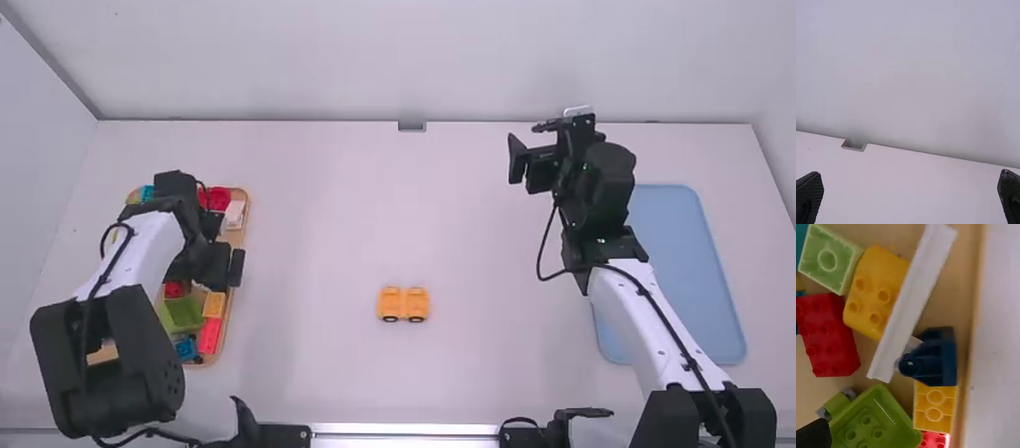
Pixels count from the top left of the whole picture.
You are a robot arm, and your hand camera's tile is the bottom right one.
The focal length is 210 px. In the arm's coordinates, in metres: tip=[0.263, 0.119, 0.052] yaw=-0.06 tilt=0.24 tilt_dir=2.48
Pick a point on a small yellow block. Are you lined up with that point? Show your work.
Small yellow block: pixel (935, 408)
Where the gripper would land: (944, 384)
Error right in the image ≈ -0.008 m
Error up in the image ≈ -0.027 m
Image right, in the arm's axes = (cos(yaw), sin(yaw)) = (cos(-0.06), sin(-0.06)) = (0.998, -0.060)
Image up, in the arm's axes = (-sin(yaw), cos(yaw)) = (0.060, 0.998)
Move = error right × image right + error up × image up = -0.008 × (0.998, -0.060) + (-0.027) × (0.060, 0.998) = (-0.010, -0.026) m
Target = tip + move = (0.263, 0.119) + (-0.010, -0.026) = (0.253, 0.093) m
Distance to move = √((-0.010)² + (-0.026)²) = 0.028 m
Lined up (within 0.02 m)? 0.028 ≥ 0.02, so no
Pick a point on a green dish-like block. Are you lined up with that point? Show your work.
Green dish-like block: pixel (872, 432)
Where the gripper would land: (944, 384)
Error right in the image ≈ -0.058 m
Error up in the image ≈ -0.051 m
Image right, in the arm's axes = (cos(yaw), sin(yaw)) = (cos(-0.06), sin(-0.06)) = (0.998, -0.060)
Image up, in the arm's axes = (-sin(yaw), cos(yaw)) = (0.060, 0.998)
Move = error right × image right + error up × image up = -0.058 × (0.998, -0.060) + (-0.051) × (0.060, 0.998) = (-0.061, -0.047) m
Target = tip + move = (0.263, 0.119) + (-0.061, -0.047) = (0.202, 0.072) m
Distance to move = √((-0.061)² + (-0.047)²) = 0.077 m
Lined up (within 0.02 m)? 0.077 ≥ 0.02, so no
